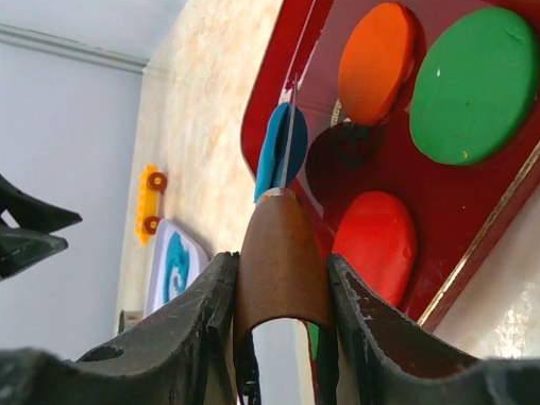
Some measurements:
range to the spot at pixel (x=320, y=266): 13.0 cm
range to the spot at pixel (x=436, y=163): 19.6 cm
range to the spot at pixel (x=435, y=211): 19.4 cm
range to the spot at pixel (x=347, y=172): 25.9 cm
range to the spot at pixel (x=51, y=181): 99.0 cm
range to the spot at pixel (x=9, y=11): 85.7 cm
